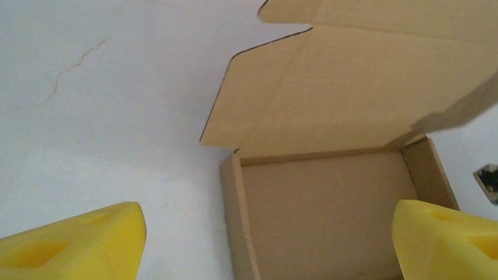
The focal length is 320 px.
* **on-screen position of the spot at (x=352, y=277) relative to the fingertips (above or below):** below
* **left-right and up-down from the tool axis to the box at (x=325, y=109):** 5.4 cm to the right; 6.7 cm down
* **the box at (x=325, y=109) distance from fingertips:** 21.2 cm
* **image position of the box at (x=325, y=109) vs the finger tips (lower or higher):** higher
